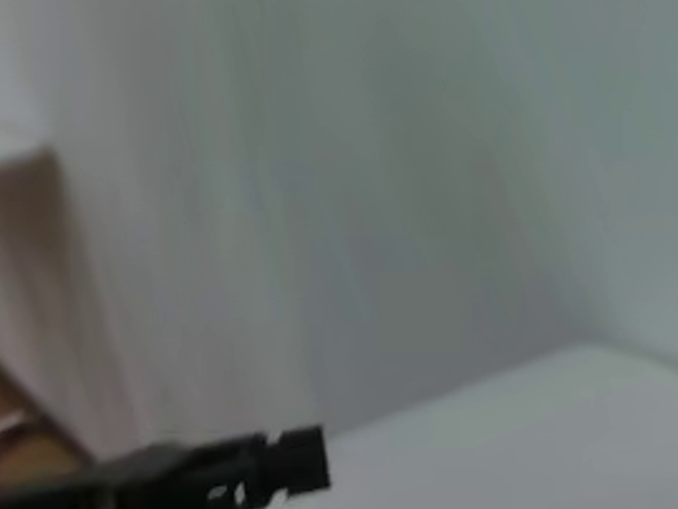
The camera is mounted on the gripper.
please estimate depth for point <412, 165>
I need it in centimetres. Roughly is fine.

about 116 centimetres

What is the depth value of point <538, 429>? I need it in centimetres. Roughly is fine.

about 88 centimetres

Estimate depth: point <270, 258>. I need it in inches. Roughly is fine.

about 60 inches

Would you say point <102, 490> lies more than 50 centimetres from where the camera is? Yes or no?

yes

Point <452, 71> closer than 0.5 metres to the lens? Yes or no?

no

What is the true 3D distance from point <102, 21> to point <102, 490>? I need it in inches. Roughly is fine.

about 49 inches

